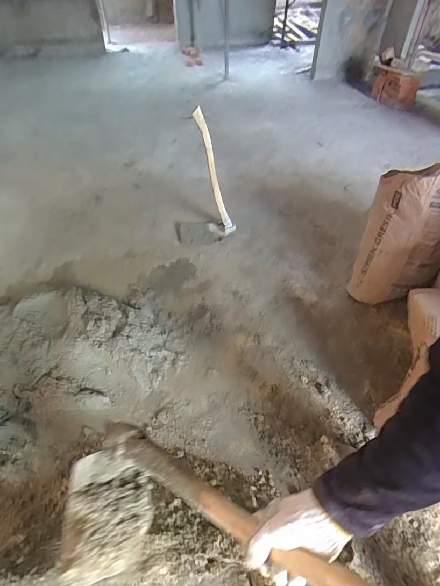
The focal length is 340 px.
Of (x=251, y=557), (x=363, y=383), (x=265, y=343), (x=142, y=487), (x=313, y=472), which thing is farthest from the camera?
(x=265, y=343)

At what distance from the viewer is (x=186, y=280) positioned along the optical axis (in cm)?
152.3

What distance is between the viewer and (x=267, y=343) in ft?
4.191

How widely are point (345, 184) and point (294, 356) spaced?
144.5 centimetres

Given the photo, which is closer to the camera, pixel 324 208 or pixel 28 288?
pixel 28 288

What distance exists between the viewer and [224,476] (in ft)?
3.033

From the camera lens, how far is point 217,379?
1164 mm

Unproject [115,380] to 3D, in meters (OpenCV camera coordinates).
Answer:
(-0.347, 0.290, 1.140)

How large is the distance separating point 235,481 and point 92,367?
58.0cm

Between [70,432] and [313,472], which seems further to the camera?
[70,432]

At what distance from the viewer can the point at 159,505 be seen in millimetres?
787

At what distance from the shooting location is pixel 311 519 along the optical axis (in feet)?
1.362

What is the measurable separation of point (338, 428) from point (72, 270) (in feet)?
4.062

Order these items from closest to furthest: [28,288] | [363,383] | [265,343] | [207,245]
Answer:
1. [363,383]
2. [265,343]
3. [28,288]
4. [207,245]

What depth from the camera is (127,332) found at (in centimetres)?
120.3

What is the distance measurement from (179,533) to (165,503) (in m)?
0.076

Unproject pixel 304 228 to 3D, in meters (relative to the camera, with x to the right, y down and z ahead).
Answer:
(0.449, -0.346, 1.834)

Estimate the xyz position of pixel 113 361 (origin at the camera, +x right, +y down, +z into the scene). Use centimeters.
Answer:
(-35.9, 23.0, 115.3)

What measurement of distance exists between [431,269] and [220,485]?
108.4 centimetres

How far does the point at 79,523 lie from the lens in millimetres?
582

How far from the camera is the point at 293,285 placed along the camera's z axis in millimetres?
1511

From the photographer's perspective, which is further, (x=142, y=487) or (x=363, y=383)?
(x=363, y=383)

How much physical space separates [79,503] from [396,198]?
1.251m
